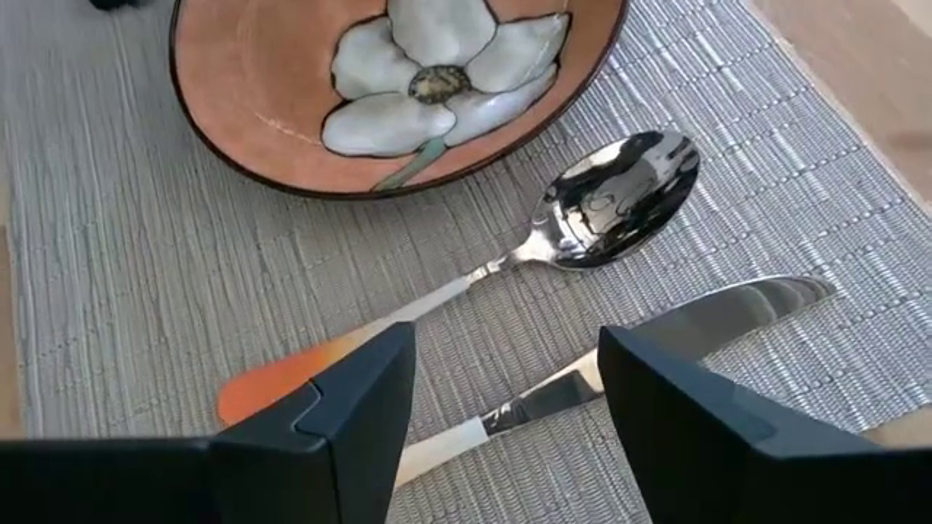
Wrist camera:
Operator: Cutting the print down the middle and keeping only the right piece, would you still have most of the spoon at pixel (609, 203)?
Robot: yes
Operator: Which direction, left or right, would the knife at pixel (707, 322) travel in this view if relocated farther from the gripper on the same side?
Robot: right
Operator: Measuring sideways from the knife at pixel (707, 322), which edge of the frame, right or left, could a ruler reach only in the longest distance?
Robot: left
Operator: After flipping this image so top swaps with bottom, is the spoon at pixel (609, 203) on the right or left?
Robot: right
